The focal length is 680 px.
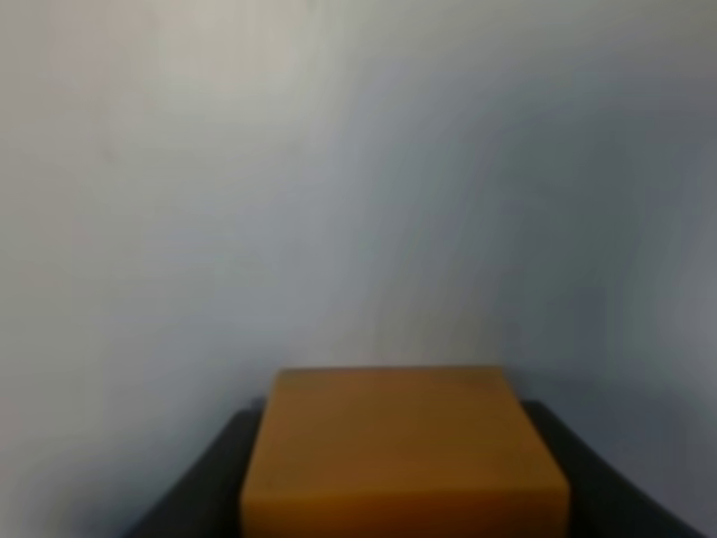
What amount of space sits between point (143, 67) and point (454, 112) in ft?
0.166

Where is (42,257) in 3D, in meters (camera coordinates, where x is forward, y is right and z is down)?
(0.118, -0.054, -0.002)

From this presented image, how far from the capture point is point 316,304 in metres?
0.122

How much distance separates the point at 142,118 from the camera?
0.112 m

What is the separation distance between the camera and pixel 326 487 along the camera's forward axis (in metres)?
0.098

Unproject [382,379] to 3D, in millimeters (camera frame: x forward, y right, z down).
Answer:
(129, 4, 21)

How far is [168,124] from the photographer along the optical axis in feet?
0.368

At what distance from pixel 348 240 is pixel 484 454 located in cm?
4.2

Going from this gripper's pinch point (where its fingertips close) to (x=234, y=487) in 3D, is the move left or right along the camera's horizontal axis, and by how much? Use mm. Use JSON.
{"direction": "left", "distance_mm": 21}

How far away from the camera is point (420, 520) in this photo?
9.8 cm

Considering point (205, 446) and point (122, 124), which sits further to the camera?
point (205, 446)

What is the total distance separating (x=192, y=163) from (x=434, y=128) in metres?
0.041

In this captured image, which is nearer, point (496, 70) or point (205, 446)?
point (496, 70)

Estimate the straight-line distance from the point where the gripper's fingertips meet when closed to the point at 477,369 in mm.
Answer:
24

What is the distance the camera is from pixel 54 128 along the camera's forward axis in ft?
0.367

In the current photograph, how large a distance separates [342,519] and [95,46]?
82mm

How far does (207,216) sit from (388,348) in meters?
0.041

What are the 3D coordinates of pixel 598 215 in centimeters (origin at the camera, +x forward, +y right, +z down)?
(11.9, 4.1, -0.9)

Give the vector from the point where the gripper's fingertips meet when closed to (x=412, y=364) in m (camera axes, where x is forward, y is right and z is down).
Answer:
(0.009, 0.007, -0.012)

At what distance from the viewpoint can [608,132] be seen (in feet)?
0.376

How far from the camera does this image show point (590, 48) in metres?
0.111

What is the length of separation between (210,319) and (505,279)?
0.175ft

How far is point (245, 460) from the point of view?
0.360 feet
